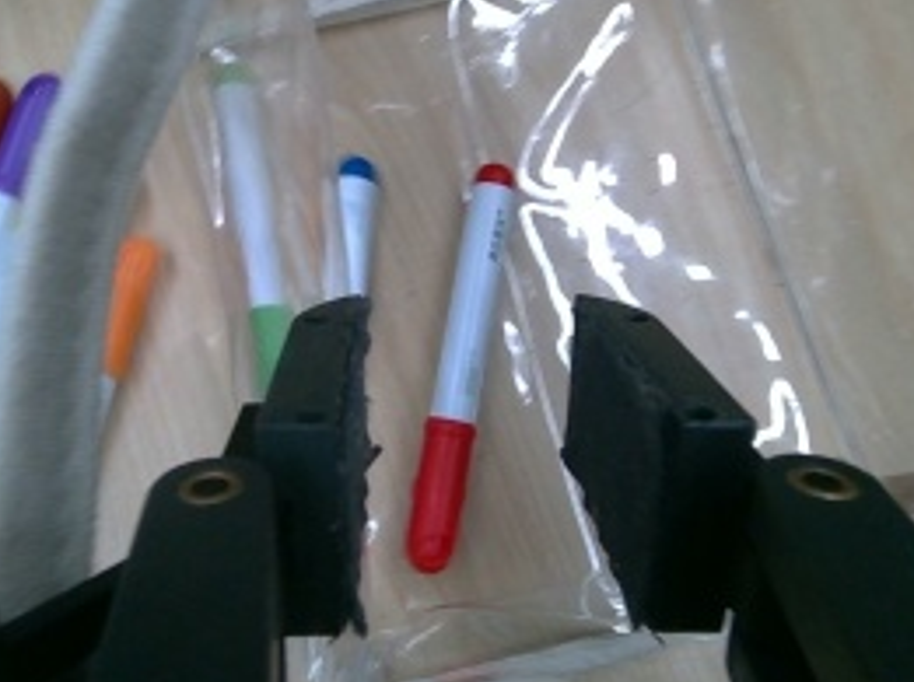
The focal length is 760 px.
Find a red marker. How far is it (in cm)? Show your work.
Location: (439, 487)
Opposite edges: (425, 571), (494, 164)
Size in the image = √((494 − 425)² + (571 − 164)²) = 413 px
True size ≈ 13.9 cm
Depth = focal length × true size / size in the image = 760 × 13.9 / 413 = 25.6 cm
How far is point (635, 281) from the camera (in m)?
0.273
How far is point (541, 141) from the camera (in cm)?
28.3
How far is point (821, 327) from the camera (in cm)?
27.3
